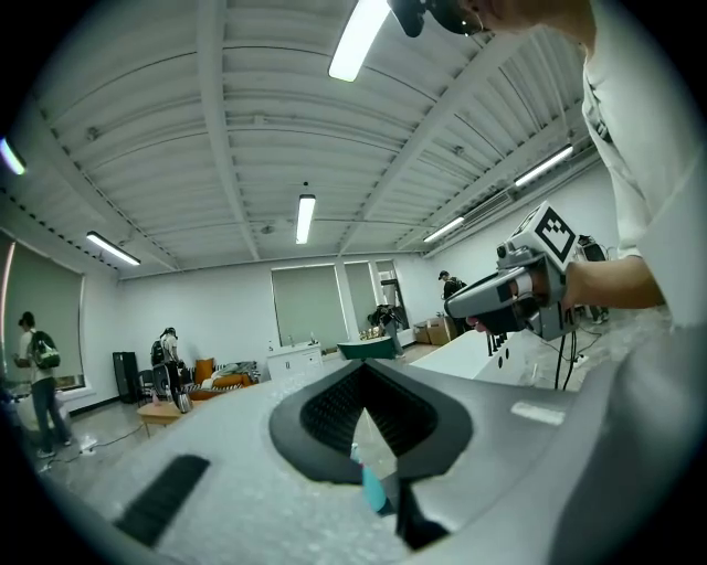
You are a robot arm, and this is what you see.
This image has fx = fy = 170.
Please give distance of the surface at (367,181) from the surface at (471,245). (Unit: m)
3.70m
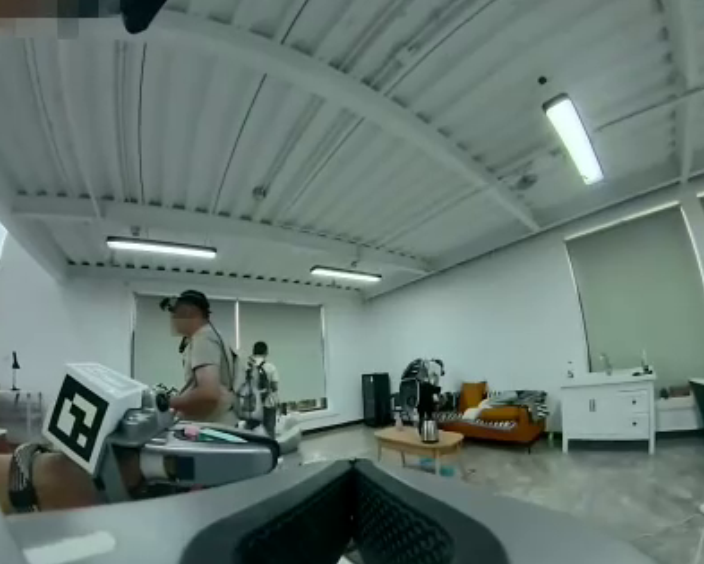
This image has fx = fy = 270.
Please give distance of the surface at (282,92) from the surface at (181,240). (Unit: m)
2.52m
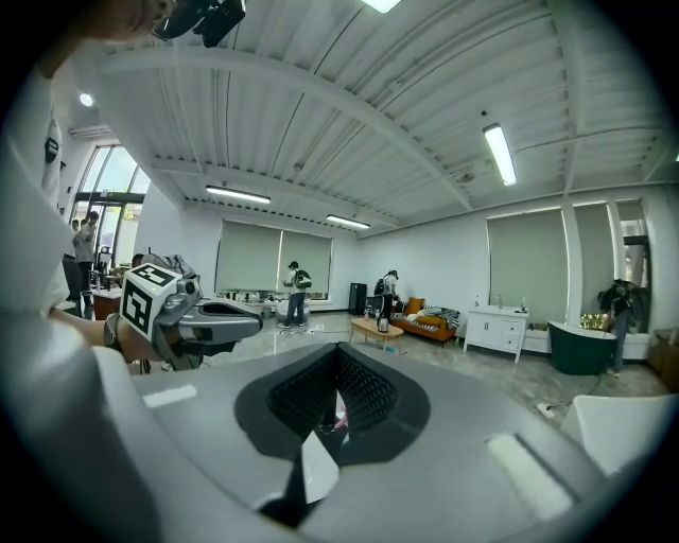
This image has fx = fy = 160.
Please give distance of the surface at (411,270) from the surface at (292,154). (Unit: m)
3.77m
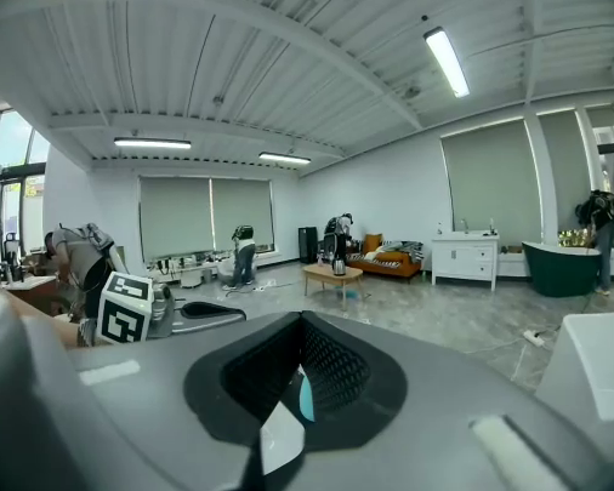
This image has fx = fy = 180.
Please give distance of the surface at (210,245) from the surface at (223,135). (Unit: m)
2.95m
